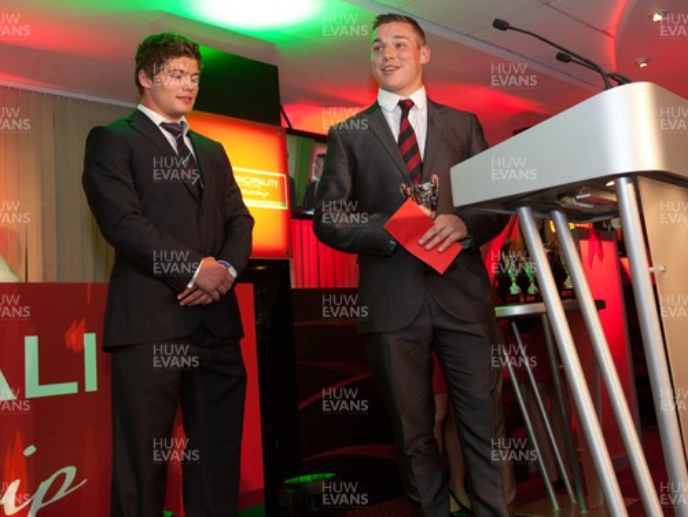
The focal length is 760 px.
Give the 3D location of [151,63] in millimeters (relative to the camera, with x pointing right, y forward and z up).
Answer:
(-538, 2143, 544)

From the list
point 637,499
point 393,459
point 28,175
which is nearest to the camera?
point 637,499

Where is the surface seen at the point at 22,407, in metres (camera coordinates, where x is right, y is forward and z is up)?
(-0.88, 2.11, -0.41)

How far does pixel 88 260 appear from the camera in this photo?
576 centimetres

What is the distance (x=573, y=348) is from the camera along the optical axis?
1.23 meters

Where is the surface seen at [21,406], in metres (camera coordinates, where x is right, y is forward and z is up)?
(-0.89, 2.11, -0.41)

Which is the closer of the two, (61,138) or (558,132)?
(558,132)

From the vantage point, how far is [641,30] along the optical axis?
4.44 metres

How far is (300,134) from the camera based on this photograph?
581 centimetres

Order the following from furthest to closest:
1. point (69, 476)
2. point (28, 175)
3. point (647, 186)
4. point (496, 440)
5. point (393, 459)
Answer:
point (28, 175), point (393, 459), point (69, 476), point (496, 440), point (647, 186)

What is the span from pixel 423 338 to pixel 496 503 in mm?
385

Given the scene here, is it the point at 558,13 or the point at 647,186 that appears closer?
the point at 647,186

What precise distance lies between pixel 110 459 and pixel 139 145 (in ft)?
3.09

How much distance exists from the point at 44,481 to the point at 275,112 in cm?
228

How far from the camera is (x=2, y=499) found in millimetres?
2051

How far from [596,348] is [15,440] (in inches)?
63.6

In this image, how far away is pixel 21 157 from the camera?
5.56m

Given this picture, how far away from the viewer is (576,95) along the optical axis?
19.2ft

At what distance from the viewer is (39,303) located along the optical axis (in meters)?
2.17

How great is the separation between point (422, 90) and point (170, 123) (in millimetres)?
710

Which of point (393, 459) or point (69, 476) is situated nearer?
point (69, 476)

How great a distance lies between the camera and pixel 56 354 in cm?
218

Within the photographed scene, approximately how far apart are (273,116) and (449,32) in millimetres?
1298
